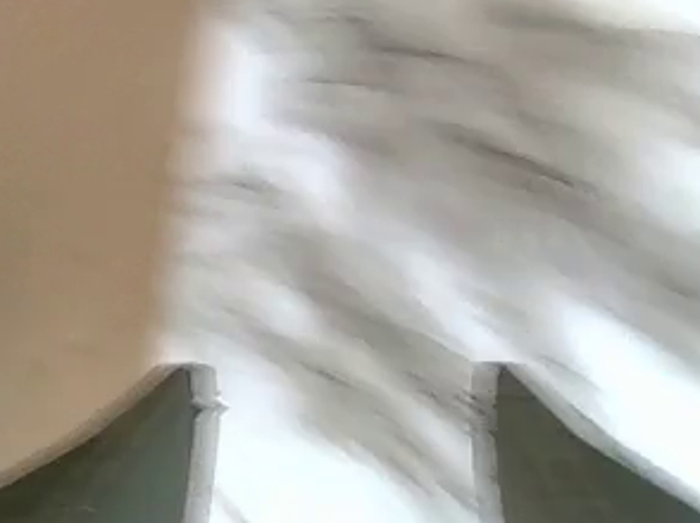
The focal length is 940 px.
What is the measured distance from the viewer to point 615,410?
0.576ft

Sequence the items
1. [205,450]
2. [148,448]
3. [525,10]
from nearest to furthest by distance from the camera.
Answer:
[148,448] → [525,10] → [205,450]

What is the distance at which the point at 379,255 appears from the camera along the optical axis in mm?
194

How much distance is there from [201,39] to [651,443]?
0.123 m

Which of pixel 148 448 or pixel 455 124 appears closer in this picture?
pixel 148 448

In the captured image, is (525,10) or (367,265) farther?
(367,265)

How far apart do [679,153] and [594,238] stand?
22mm

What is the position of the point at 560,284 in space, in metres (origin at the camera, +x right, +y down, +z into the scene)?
(0.040, 0.004, 0.174)

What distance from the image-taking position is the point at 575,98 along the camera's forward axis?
162mm

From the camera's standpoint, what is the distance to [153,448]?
135 millimetres

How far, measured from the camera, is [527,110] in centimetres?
16.8

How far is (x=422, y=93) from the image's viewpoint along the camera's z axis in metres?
0.178

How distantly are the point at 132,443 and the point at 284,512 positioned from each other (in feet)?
0.369

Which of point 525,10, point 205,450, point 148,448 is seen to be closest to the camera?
point 148,448

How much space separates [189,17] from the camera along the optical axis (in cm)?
19.7

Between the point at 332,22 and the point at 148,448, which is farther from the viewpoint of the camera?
the point at 332,22

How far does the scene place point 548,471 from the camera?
0.389ft

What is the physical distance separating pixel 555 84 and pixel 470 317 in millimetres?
50

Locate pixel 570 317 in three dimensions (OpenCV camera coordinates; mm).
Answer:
(42, 11, 175)

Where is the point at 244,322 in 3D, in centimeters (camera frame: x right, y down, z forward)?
(-2.5, 1.4, 21.9)

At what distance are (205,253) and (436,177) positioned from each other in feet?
0.213

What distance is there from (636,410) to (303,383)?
77mm

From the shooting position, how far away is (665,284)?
0.536 feet
